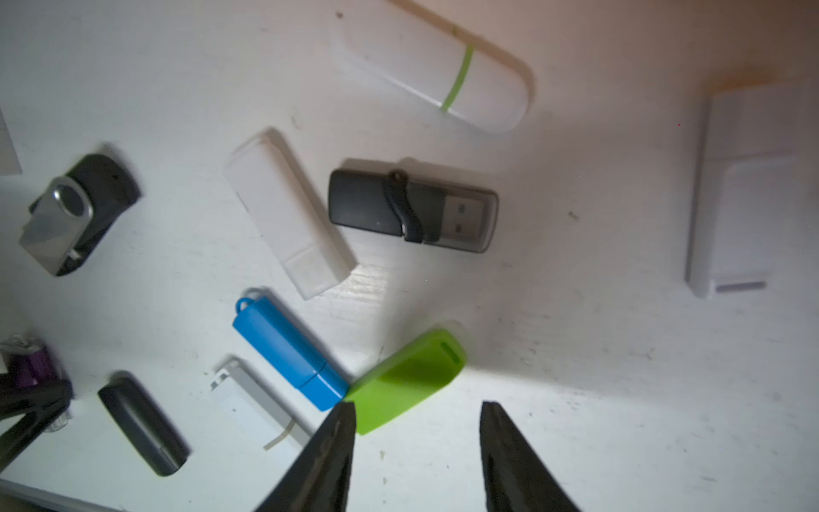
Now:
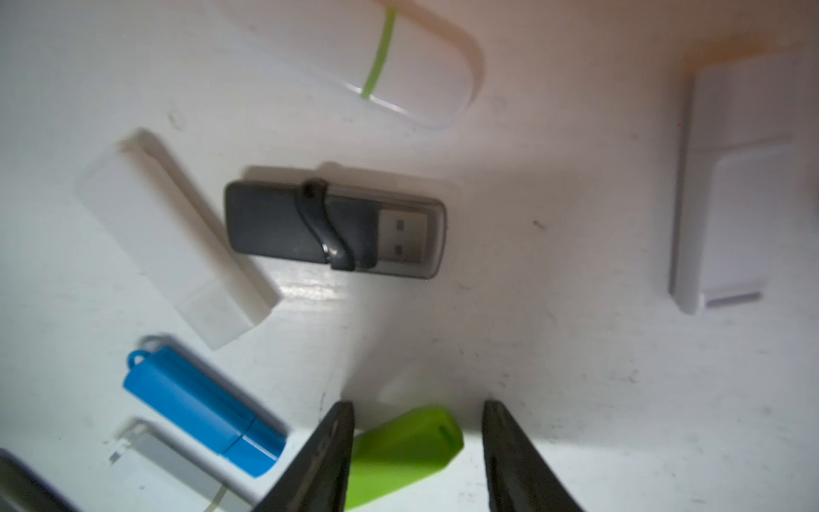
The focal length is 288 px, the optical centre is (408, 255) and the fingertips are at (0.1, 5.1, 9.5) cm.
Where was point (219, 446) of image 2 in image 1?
[297, 381]
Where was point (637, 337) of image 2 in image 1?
[655, 317]
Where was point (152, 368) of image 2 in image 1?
[255, 312]
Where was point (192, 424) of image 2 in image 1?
[280, 360]
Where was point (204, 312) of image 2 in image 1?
[303, 269]
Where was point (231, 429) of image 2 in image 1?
[309, 367]
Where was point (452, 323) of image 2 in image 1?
[495, 293]
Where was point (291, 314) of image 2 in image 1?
[364, 278]
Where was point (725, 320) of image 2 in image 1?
[734, 308]
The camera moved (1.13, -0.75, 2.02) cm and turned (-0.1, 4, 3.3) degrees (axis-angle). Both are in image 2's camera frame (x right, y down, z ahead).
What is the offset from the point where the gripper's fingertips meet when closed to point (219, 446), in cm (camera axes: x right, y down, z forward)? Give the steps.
In image 1: (297, 381)
Lens distortion: small
Corrected for the turn = (297, 381) rotated by (0.1, -4, -3.3) degrees = (281, 391)
Parallax in x = 281 − 219 = 62 px
Pixels from centre = 281 − 408 = -127 px
Depth = (focal length × move right − pixels from centre × move ahead) / parallax = (288 × 1.13 − (-127) × 2.02) / 62 = (325.44 − (-256.54)) / 62 = 581.98 / 62 = 9.4 cm
Right of the camera ≈ -6.2 cm
Down from the camera ≈ 5.8 cm
Offset = (right, down, depth) − fingertips = (-6.2, 5.8, 9.4) − (0.1, 5.1, 9.5) = (-6.3, 0.7, -0.1) cm
Would closing now pinch that exact spot? no
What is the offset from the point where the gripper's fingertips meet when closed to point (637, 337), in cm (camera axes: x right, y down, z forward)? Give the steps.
In image 1: (655, 317)
Lens distortion: small
Corrected for the turn = (655, 317) rotated by (0.1, -4, -3.3) degrees = (625, 300)
Parallax in y = 300 − 337 = -37 px
Pixels from centre = 300 − 255 = 45 px
Depth = (focal length × move down − pixels from centre × move ahead) / parallax = (288 × (-0.75) − 45 × 2.02) / (-37) = (-216 − 90.9) / (-37) = -306.9 / (-37) = 8.3 cm
Right of the camera ≈ 6.6 cm
Down from the camera ≈ 2.2 cm
Offset = (right, down, depth) − fingertips = (6.6, 2.2, 8.3) − (0.1, 5.1, 9.5) = (6.5, -2.9, -1.2) cm
Would closing now pinch that exact spot? no
